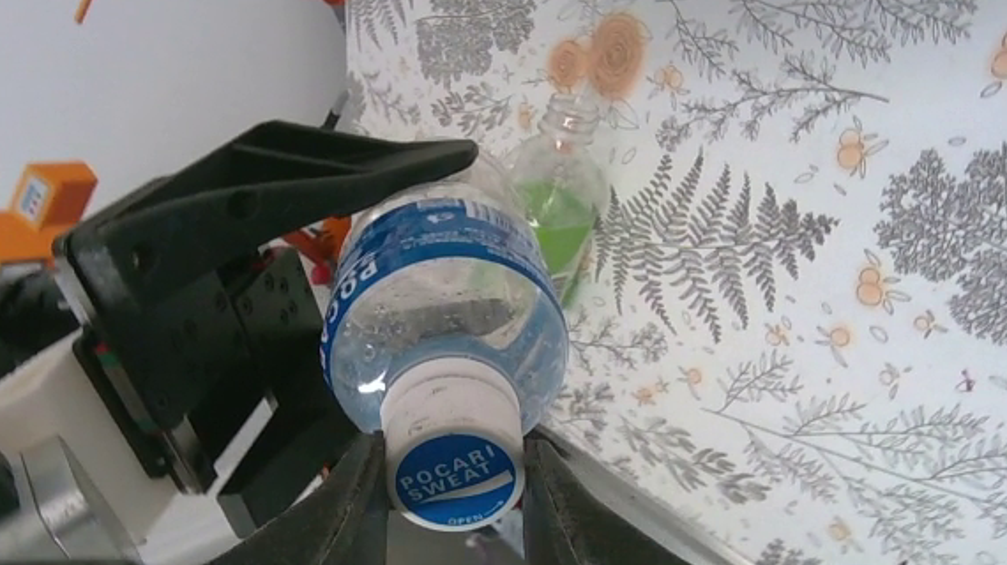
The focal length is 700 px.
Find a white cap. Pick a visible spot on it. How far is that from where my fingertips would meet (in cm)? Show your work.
Where the fingertips would meet: pixel (459, 448), depth ≈ 14.9 cm
White cap: pixel (451, 410), depth ≈ 14.0 cm
Forward = object depth − fingertip depth = 14.0 − 14.9 = -0.9 cm
Right of the fingertips ≈ -0.2 cm
Down from the fingertips ≈ -0.9 cm
Distance = √(forward² + right² + down²) = √((-0.9)² + (-0.2)² + (-0.9)²) = 1.3 cm
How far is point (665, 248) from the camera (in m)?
0.391
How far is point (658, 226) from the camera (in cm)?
39.3
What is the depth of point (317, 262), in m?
0.617
